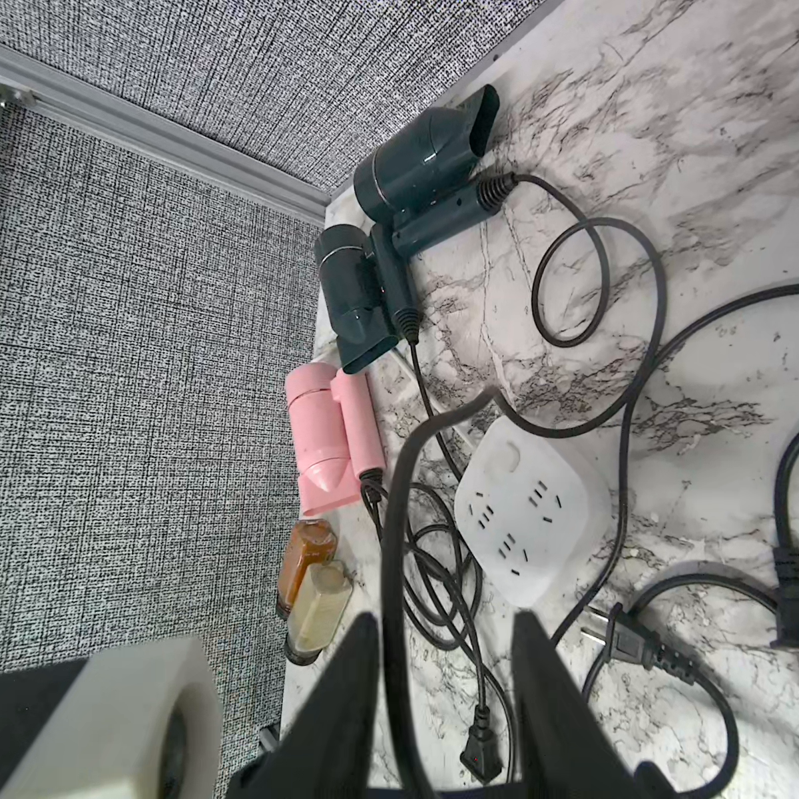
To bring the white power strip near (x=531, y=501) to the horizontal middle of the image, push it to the left.
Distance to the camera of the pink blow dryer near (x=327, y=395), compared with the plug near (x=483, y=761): farther.
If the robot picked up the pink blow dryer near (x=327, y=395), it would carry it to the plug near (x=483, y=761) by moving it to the right in the frame.
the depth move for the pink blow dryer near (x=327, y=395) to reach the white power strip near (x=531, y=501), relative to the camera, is closer
